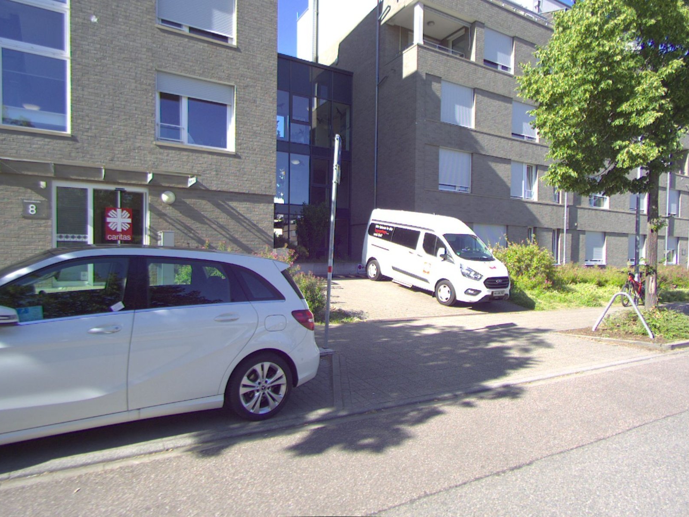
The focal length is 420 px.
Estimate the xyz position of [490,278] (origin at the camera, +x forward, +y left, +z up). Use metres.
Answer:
(11.37, -3.90, -0.51)

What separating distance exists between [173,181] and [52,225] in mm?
2910

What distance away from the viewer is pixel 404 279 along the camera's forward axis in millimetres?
13131

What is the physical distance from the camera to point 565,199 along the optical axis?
2334cm

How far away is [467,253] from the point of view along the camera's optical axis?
11325 mm

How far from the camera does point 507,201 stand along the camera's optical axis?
20.9 metres

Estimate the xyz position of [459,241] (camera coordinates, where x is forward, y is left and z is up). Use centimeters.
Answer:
(1350, -362, 52)

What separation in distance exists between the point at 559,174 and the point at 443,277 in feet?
13.1

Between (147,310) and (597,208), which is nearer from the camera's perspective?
(147,310)

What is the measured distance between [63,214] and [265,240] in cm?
502

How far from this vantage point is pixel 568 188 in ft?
31.7

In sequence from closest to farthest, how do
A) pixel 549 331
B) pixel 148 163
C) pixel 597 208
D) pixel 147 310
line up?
pixel 147 310, pixel 549 331, pixel 148 163, pixel 597 208

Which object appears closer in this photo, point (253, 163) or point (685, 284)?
point (253, 163)

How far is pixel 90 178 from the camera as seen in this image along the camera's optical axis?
10.1 metres

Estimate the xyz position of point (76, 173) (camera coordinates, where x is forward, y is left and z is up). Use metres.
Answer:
(9.87, 6.32, 1.91)

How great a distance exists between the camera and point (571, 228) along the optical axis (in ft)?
77.7

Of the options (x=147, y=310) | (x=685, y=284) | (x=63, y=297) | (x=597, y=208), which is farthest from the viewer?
(x=597, y=208)

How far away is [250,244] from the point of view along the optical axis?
12.2 metres

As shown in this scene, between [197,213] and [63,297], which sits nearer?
[63,297]

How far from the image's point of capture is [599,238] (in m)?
25.4

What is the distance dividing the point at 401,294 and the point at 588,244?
1792 centimetres

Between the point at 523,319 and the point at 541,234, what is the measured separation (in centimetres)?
1416

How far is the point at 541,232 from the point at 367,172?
9.66 metres
